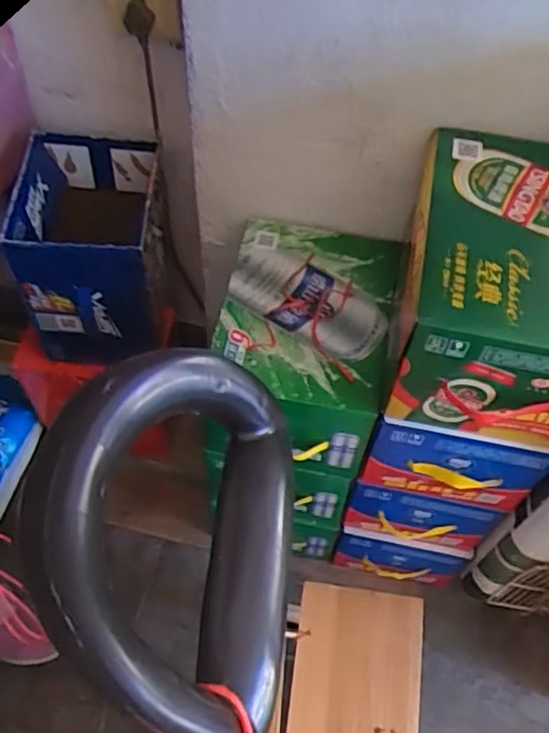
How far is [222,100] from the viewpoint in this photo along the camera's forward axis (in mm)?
782

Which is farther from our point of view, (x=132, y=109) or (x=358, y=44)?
(x=132, y=109)

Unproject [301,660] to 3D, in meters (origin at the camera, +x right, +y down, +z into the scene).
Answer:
(0.038, 0.416, 0.881)

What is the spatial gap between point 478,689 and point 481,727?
0.186ft

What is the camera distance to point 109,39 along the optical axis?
0.843 m

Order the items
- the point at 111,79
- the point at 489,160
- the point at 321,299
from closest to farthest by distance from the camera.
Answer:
the point at 489,160
the point at 321,299
the point at 111,79

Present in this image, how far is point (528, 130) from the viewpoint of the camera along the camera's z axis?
2.337 feet

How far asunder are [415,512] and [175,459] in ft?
1.760

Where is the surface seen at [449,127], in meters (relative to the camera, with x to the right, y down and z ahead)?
(0.199, -0.270, 0.727)

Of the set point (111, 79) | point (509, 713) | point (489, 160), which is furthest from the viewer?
point (509, 713)

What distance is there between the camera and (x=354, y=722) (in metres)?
0.820

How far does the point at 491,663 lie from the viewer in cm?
106.5

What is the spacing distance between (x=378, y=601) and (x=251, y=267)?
51.1 centimetres

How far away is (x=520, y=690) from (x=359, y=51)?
1.002 meters

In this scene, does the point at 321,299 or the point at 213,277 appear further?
the point at 213,277

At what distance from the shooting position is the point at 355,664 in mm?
863

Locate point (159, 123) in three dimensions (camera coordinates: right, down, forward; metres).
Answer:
(-0.160, -0.339, 0.903)

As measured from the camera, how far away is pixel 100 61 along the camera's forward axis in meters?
0.884

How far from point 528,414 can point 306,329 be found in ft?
0.895

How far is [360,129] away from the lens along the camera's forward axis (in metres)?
0.758

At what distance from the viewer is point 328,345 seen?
76.1 centimetres

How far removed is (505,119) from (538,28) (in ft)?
0.301
